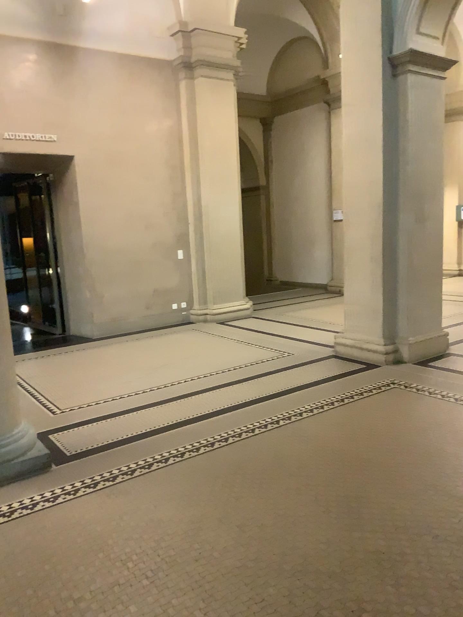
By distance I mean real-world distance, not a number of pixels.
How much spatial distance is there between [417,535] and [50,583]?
174cm

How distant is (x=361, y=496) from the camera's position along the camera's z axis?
2881mm

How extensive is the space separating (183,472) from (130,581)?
1.00 metres

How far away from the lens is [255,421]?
4.06 metres

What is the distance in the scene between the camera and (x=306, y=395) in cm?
457

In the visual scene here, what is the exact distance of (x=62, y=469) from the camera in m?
3.40

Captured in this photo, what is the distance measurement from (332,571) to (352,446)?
1337 mm

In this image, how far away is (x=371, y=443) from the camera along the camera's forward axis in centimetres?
357

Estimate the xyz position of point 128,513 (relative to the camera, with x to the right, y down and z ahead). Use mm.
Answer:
(-566, 1167, 2830)

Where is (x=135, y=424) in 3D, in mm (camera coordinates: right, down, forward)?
(-771, 989, 4145)

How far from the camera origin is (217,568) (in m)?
2.34

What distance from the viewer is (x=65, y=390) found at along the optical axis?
4.85 metres

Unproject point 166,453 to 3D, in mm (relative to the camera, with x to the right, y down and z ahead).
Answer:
(-446, 1054, 3572)

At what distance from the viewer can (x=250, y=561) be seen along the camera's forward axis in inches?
93.6

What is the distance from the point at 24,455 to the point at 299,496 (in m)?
1.81

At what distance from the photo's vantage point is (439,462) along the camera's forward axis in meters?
3.22
